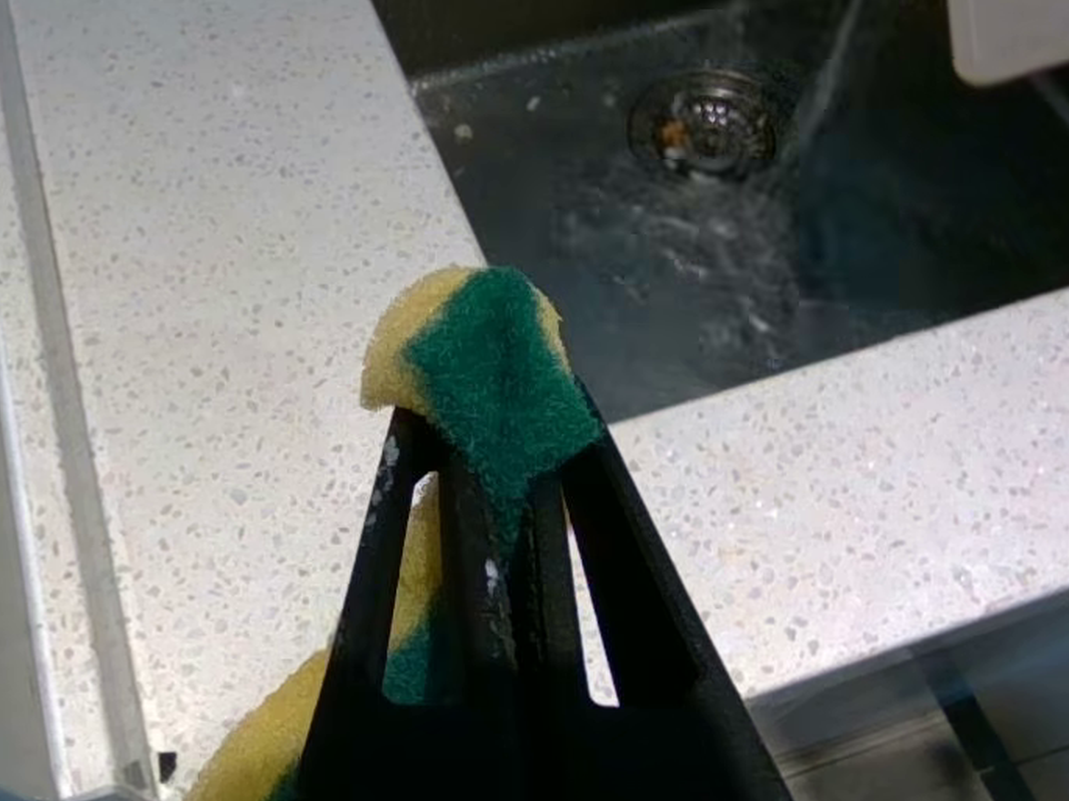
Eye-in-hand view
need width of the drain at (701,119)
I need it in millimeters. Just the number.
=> 97
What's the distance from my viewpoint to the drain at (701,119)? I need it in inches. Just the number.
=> 27.2
